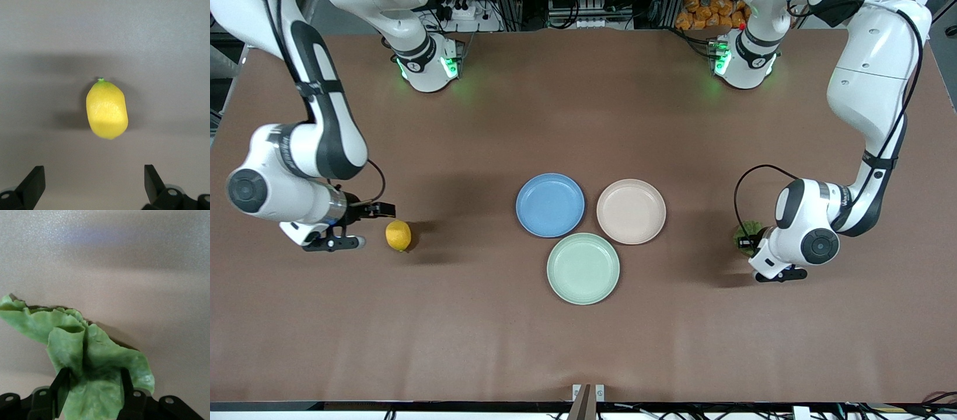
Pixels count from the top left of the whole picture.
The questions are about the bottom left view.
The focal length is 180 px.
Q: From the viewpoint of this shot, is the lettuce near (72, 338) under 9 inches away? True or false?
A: True
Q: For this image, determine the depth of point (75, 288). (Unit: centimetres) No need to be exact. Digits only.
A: 13
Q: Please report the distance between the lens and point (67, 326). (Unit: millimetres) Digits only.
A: 128
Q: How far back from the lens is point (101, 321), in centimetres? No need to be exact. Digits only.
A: 14
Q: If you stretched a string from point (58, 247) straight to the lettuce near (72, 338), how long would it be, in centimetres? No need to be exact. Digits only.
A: 6
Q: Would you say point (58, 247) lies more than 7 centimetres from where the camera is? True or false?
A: True
